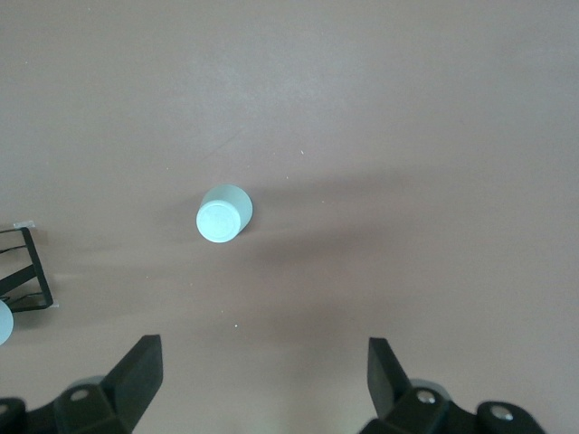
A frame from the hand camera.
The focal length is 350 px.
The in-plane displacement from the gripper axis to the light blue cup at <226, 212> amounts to 2.7in to the left and 1.4in up.
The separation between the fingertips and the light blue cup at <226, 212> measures 11.6in.
